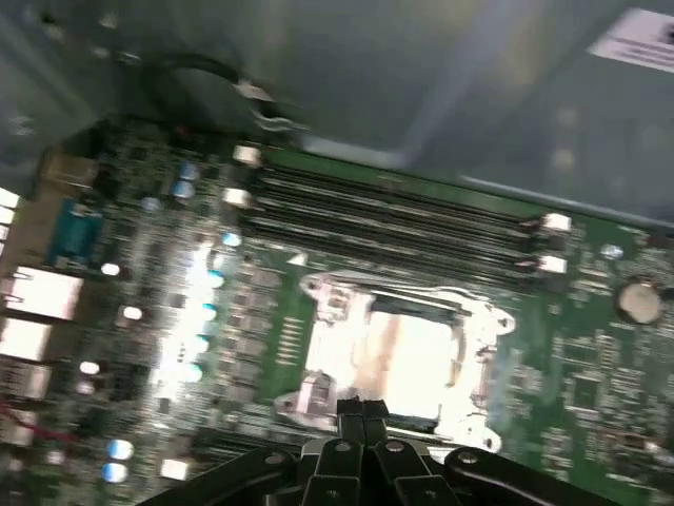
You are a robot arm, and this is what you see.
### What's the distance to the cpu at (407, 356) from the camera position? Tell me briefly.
Approximately 18.9 cm.

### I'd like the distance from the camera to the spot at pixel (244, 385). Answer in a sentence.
I'd estimate 18.7 cm.

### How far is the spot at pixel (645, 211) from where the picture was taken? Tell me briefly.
Around 20.3 cm.

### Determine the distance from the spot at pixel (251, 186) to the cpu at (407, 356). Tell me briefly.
Straight line: 10.5 cm.

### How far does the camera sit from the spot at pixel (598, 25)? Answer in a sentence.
It's about 10.3 cm away.

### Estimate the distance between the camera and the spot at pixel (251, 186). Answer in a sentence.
It's about 19.0 cm away.

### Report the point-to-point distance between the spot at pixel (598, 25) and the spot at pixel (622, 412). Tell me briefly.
roughly 18.2 cm

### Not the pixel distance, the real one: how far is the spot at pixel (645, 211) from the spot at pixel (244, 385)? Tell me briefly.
Best guess: 21.0 cm.

